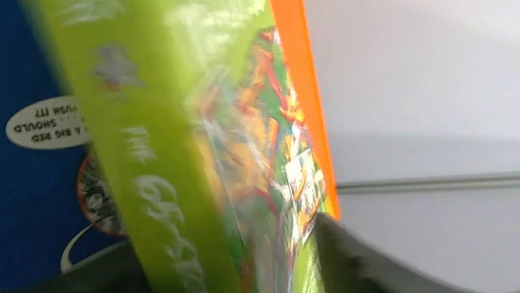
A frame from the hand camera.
> Suppose a bug flipped the camera feed horizontally. Would the green book @ (x=164, y=40) then show up to the left or right of the orange book @ (x=287, y=2)?
right
> If a flash went off at the camera, which object would its light reach last, the orange book @ (x=287, y=2) or the green book @ (x=164, y=40)?
the orange book
> Horizontally speaking, is the green book @ (x=164, y=40) between the orange book @ (x=287, y=2) and the right edge of the image?
no
